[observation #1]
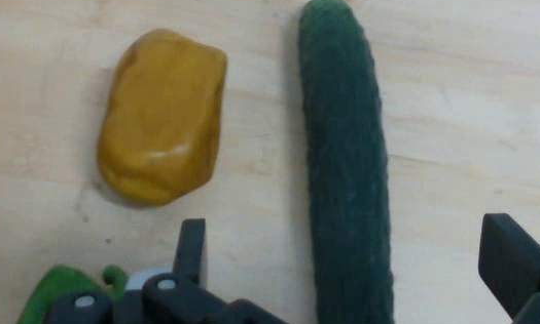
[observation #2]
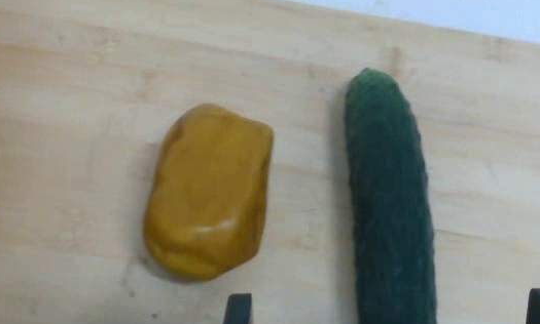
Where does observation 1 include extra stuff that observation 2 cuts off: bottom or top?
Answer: Bottom
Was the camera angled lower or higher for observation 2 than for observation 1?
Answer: Higher
